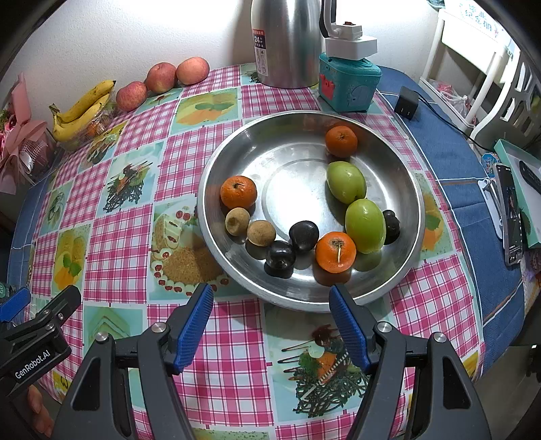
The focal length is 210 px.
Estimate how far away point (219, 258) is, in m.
0.165
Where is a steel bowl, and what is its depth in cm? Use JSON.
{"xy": [279, 150], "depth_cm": 24.6}
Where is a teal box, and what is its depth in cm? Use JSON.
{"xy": [348, 83], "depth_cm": 21.9}
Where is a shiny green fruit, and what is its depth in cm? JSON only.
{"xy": [346, 182], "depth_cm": 18.5}
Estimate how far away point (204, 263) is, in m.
0.199
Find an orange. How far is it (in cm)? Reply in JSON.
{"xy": [333, 242], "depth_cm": 16.9}
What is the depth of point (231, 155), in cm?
22.3
